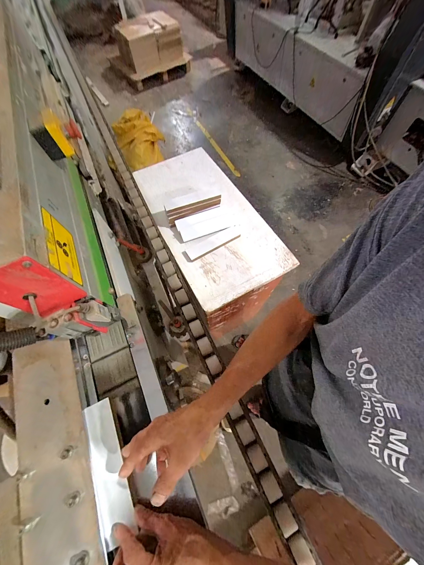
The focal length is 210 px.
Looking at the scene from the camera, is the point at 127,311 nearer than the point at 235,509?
Yes

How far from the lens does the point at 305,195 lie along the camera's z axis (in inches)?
74.00

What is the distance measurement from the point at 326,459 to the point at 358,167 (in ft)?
8.403

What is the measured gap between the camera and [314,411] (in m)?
0.297

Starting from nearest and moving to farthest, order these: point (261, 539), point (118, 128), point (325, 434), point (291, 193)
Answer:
1. point (325, 434)
2. point (261, 539)
3. point (118, 128)
4. point (291, 193)

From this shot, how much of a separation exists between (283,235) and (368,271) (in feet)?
5.103

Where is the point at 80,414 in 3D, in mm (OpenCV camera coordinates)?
(-233, 233, 368)

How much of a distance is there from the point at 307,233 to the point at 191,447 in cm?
176.9

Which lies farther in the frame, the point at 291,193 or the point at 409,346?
the point at 291,193

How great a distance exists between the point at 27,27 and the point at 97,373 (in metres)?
1.447

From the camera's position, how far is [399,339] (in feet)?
0.587

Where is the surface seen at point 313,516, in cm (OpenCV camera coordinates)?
(38.3, 88.3, 78.6)

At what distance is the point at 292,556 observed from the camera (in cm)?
30.0

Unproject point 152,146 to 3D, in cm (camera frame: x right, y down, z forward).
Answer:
(-44.5, -101.8, 155.6)

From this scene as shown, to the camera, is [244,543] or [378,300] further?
[244,543]

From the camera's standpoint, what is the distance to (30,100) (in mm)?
486

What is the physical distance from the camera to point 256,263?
680 mm

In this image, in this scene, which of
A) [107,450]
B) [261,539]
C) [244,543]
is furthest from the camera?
[244,543]

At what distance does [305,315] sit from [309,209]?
5.904ft

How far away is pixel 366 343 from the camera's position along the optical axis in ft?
0.701

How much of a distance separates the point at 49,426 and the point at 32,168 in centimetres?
44.4

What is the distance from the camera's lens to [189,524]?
29.6cm

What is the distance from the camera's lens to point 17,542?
30.7cm
